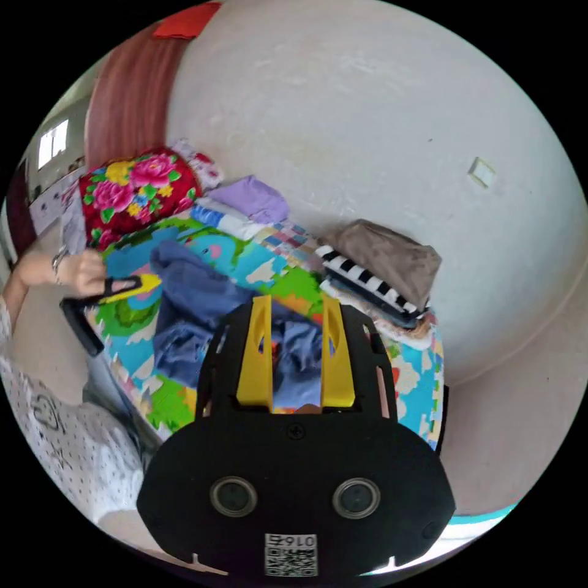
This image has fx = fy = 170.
- How far from the camera would you say pixel (x=196, y=185) is?
[a] 810 millimetres [b] 1451 millimetres
- [a] 810 millimetres
- Please tell me whether pixel (x=424, y=285) or pixel (x=233, y=385) is farther from the camera.
[a] pixel (x=424, y=285) [b] pixel (x=233, y=385)
- [a] pixel (x=424, y=285)
- how far away is pixel (x=208, y=188) from the camera in this shot
[a] 503 millimetres [b] 896 millimetres
- [b] 896 millimetres
- depth of pixel (x=236, y=213)
[a] 511 millimetres [b] 740 millimetres
- [b] 740 millimetres
- Work out how far pixel (x=335, y=384) is from the camera's viewpoint.
[a] 28 millimetres [b] 42 millimetres [c] 64 millimetres
- [c] 64 millimetres
- What is the distance between the camera and pixel (x=184, y=379)?
[a] 349 millimetres [b] 1607 millimetres [c] 748 millimetres [d] 162 millimetres
- [a] 349 millimetres
- Kindly provide the distance between pixel (x=335, y=384) and pixel (x=233, y=385).
[a] 42 millimetres [b] 22 millimetres
- [a] 42 millimetres
